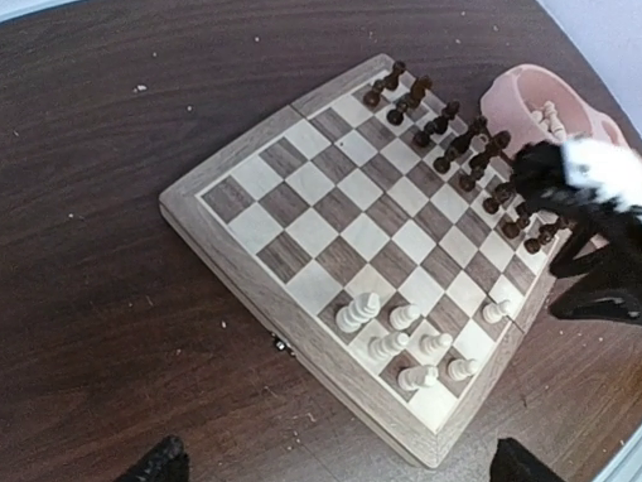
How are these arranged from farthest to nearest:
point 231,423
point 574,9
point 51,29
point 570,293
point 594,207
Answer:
1. point 574,9
2. point 51,29
3. point 231,423
4. point 570,293
5. point 594,207

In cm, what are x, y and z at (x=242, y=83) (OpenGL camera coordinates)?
(-7.7, 15.4, -39.4)

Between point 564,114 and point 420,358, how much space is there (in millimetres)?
401

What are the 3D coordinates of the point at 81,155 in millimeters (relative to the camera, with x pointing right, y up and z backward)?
(-206, 73, -322)

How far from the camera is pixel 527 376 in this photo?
346 millimetres

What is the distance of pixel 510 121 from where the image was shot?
433mm

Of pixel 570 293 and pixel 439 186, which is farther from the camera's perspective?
pixel 439 186

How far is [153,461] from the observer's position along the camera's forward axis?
0.079 metres

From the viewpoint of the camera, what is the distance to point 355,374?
28.5 cm

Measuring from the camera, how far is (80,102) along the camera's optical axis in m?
0.342

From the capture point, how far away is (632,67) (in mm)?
604

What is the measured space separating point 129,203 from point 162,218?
0.102ft

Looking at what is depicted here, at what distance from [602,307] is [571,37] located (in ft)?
2.418

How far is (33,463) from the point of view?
0.732 ft

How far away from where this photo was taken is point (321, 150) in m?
0.351

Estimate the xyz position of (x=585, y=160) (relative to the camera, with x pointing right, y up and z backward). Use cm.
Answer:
(13.2, 4.0, -18.1)

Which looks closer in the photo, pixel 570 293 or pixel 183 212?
pixel 570 293

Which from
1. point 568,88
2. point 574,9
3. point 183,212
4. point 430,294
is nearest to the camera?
point 183,212

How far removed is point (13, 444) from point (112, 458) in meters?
0.078

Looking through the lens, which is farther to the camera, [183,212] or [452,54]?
[452,54]

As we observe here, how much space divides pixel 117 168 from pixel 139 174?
0.81 inches

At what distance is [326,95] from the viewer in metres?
0.379

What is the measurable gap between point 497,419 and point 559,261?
5.85 inches
